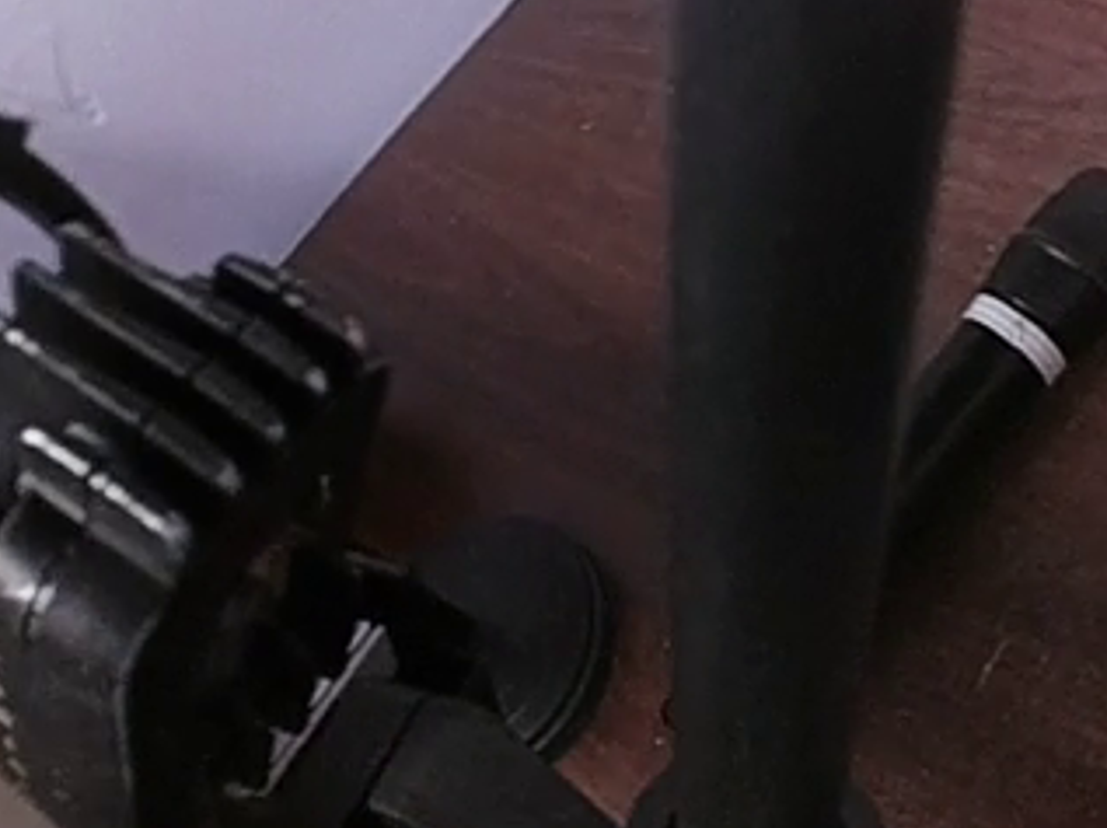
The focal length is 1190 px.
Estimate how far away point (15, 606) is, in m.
0.061
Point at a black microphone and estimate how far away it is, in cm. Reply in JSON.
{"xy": [1070, 274], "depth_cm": 37.5}
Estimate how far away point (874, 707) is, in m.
0.354
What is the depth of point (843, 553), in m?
0.056
